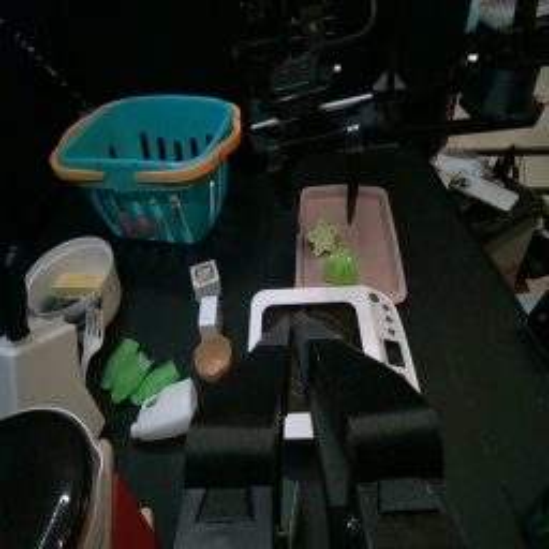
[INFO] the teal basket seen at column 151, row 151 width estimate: 23.8 centimetres.
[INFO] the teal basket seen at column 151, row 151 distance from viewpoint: 57.4 centimetres.
